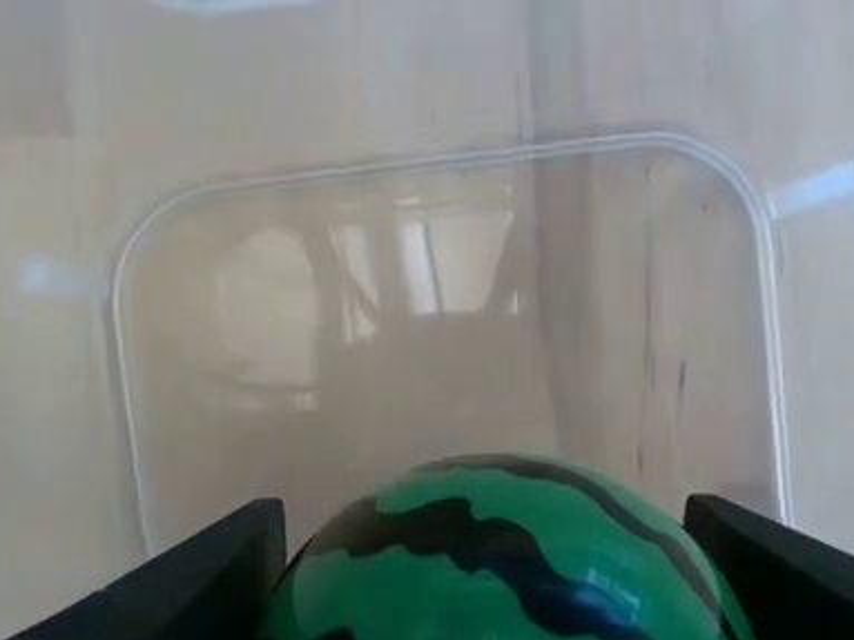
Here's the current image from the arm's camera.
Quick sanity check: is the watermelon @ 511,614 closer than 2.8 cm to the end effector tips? no
